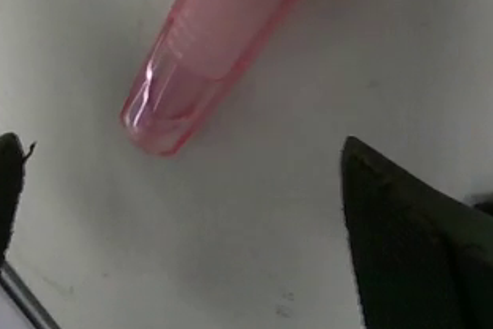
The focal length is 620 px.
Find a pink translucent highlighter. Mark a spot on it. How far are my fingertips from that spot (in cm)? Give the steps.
Where the fingertips would meet: pixel (179, 149), depth ~ 14.9 cm
Pink translucent highlighter: pixel (229, 16), depth ~ 15.5 cm
Forward = object depth - fingertip depth = 15.5 - 14.9 = 0.6 cm
Right of the fingertips ~ 1.2 cm
Down from the fingertips ~ -3.3 cm
Straight-line distance = sqrt(forward**2 + right**2 + down**2) = sqrt(0.6**2 + 1.2**2 + (-3.3)**2) = 3.6 cm
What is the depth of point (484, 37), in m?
0.148
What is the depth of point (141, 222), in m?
0.213
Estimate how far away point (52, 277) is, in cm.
24.3
